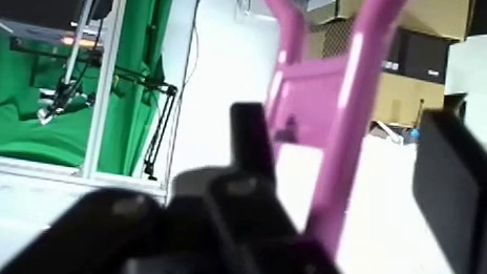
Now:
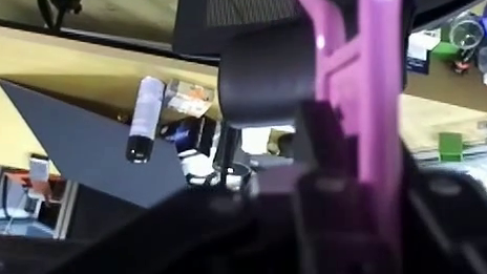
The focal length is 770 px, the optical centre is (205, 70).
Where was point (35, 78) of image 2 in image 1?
out of view
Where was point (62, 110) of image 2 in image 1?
out of view
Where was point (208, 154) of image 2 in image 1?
out of view
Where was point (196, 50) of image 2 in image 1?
out of view
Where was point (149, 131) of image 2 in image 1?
out of view
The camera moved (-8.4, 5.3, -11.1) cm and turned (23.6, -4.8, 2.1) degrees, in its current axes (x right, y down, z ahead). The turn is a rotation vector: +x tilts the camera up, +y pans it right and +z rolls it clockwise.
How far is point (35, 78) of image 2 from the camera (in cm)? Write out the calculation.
In image 1: out of view, so can't triangulate
Depth by eye ≈ 170.1 cm
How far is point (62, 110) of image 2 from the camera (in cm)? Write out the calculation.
In image 1: out of view, so can't triangulate
Depth by eye ≈ 171.7 cm
